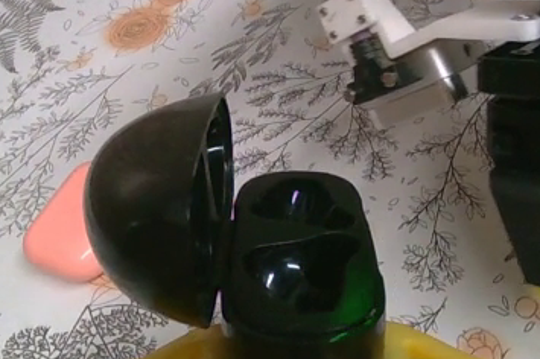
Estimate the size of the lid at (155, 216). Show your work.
True size: about 2.9 cm
Opposite edges: (142, 305), (173, 103)
Size in pixels = sqrt((173 - 142)^2 + (305 - 103)^2) = 204 px
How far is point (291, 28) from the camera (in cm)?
36.2
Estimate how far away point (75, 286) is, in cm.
26.7
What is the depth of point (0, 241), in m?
0.293
